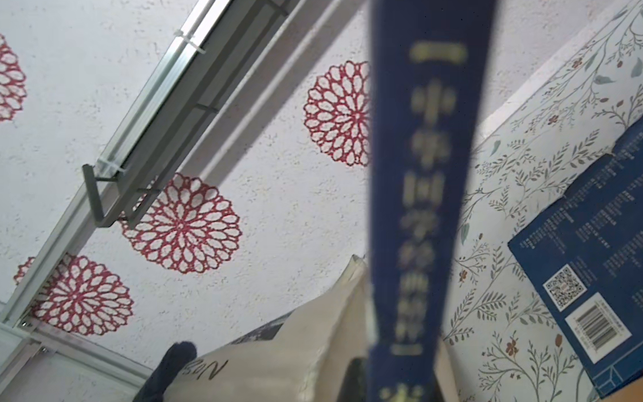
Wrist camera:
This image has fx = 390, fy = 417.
the spot at (260,225) depth from viewpoint: 75.4 cm.
the spot at (260,44) depth value: 48.4 cm.
the spot at (496,175) distance to camera: 50.3 cm.
est. distance the spot at (260,44) to the spot at (356,83): 17.2 cm.
the spot at (353,126) z-depth: 63.3 cm.
depth to the spot at (251,40): 46.6 cm.
the spot at (356,83) depth (from camera): 59.4 cm.
the spot at (274,118) z-depth: 63.9 cm.
